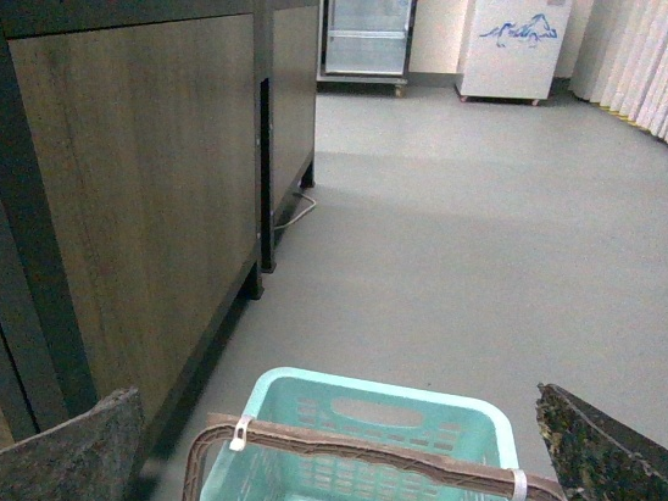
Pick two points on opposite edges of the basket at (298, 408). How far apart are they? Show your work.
Real size ~ 25.7 cm
Opposite edges: (184, 476), (536, 476)
Size in the image = 536 - 184 = 352 px
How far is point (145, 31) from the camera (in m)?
0.468
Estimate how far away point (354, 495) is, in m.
0.625
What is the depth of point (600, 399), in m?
0.790
